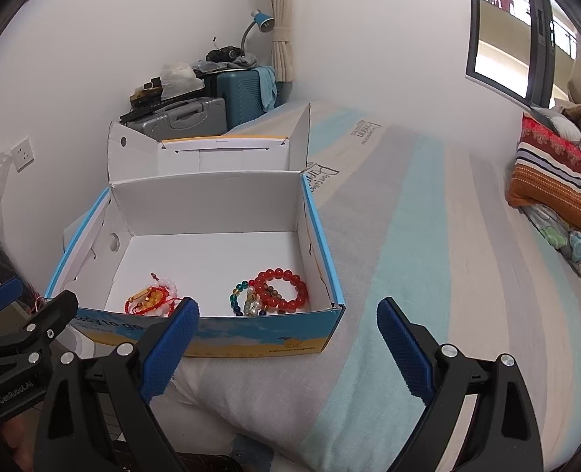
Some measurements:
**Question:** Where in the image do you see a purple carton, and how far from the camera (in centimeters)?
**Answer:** I'd need a view that shows the purple carton, and this one doesn't.

**Question:** Any open white shoebox in view? Reply YES or NO.
**Answer:** YES

**Question:** Locate a striped cover and estimate the distance from the camera (centimeters).
**Answer:** (418, 256), 40 centimeters

